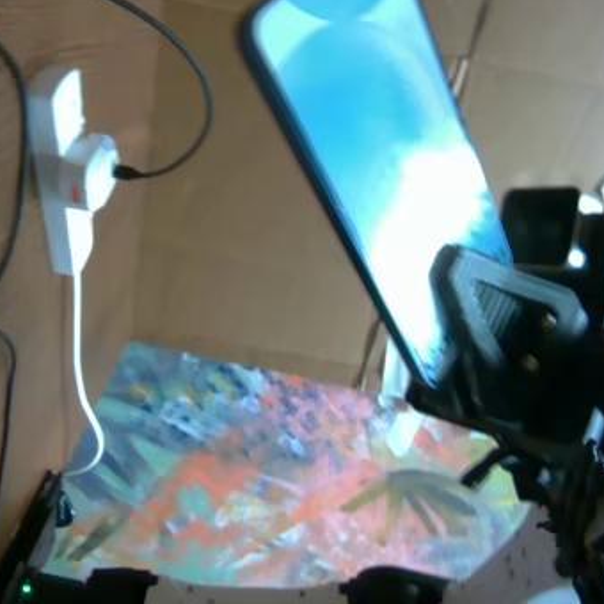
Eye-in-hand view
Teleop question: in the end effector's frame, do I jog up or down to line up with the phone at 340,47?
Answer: It's up.
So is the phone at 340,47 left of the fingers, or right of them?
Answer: Right, I think.
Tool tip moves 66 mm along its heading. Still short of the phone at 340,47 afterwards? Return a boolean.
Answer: true
